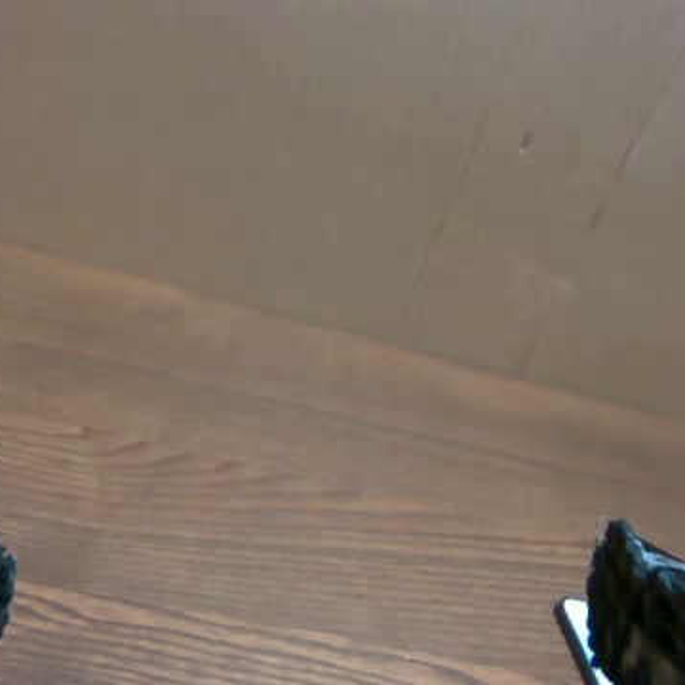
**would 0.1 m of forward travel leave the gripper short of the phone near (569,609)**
yes

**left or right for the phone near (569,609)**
The answer is right.

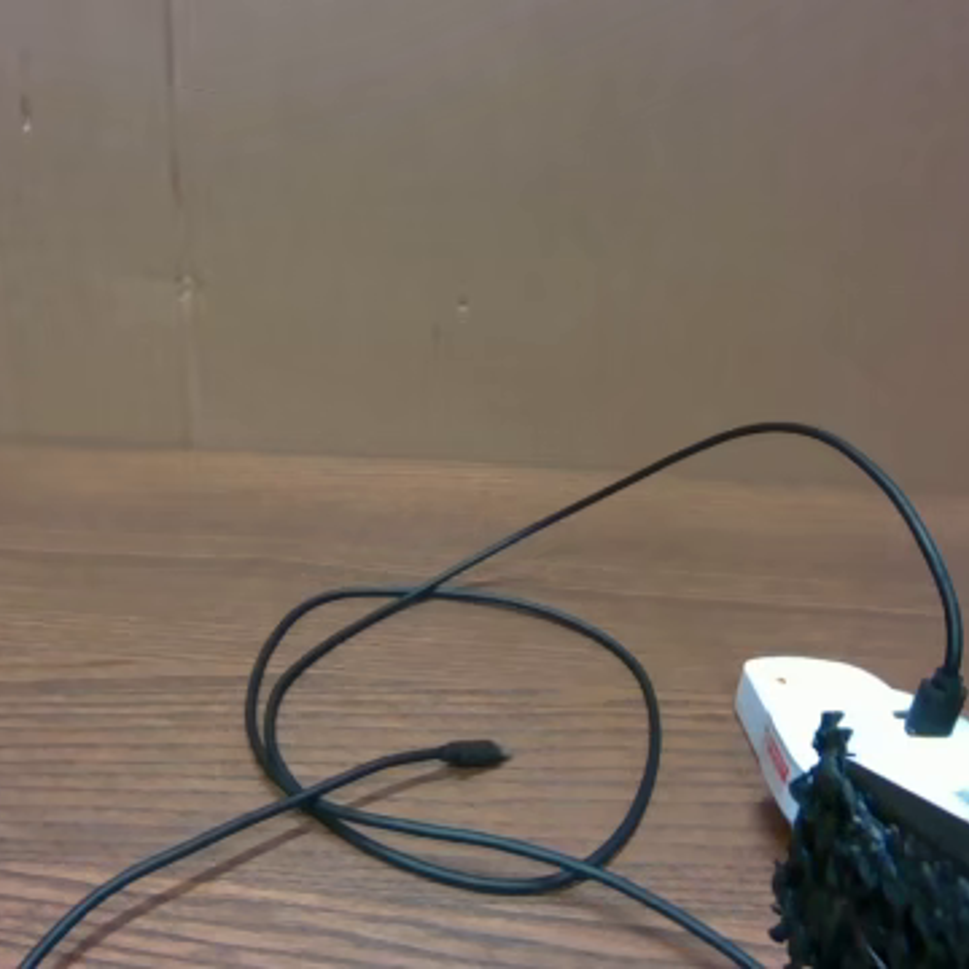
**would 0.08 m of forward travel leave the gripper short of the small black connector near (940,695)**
yes

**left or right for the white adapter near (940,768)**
The answer is right.

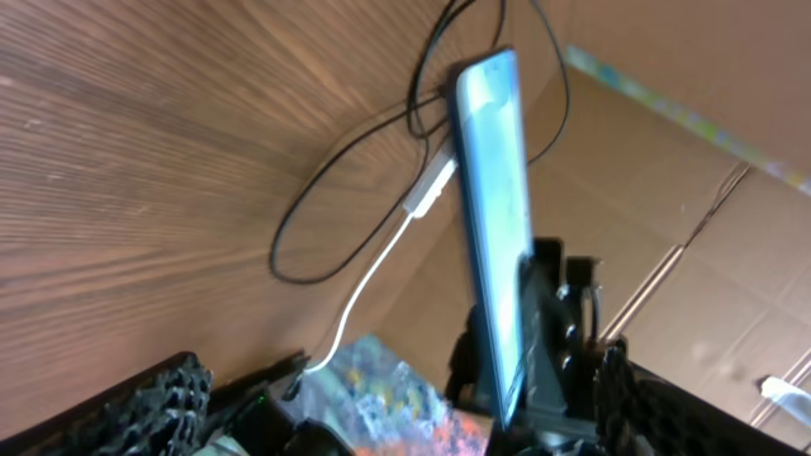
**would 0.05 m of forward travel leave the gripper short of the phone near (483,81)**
yes

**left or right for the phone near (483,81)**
The answer is right.

